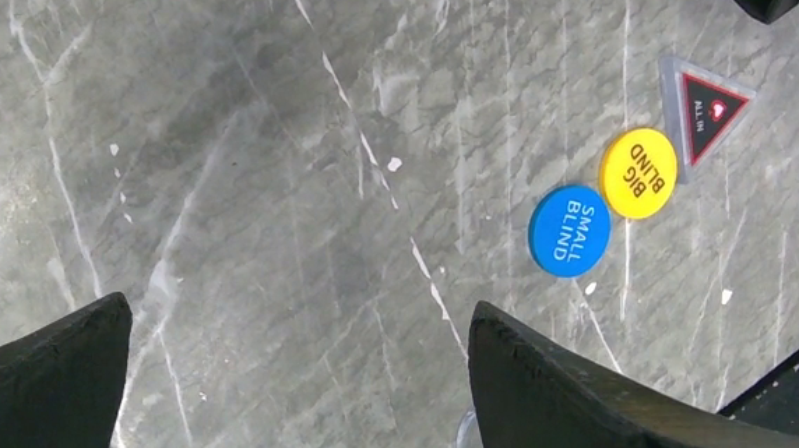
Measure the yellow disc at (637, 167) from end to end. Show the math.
True size ≈ 5.1 cm
Edges: (637, 127), (637, 219)
Apparent size = 219 − 127 = 92 px
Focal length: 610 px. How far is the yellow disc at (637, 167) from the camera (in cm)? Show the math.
Distance = focal length × true size ÷ apparent size = 610 × 5.1 ÷ 92 = 33.8 cm
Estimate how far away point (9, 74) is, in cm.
23.6
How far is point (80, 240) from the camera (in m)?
0.254
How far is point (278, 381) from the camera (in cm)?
29.3
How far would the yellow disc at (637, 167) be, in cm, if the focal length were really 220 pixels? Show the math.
Distance = focal length × true size ÷ apparent size = 220 × 5.1 ÷ 92 = 12.2 cm
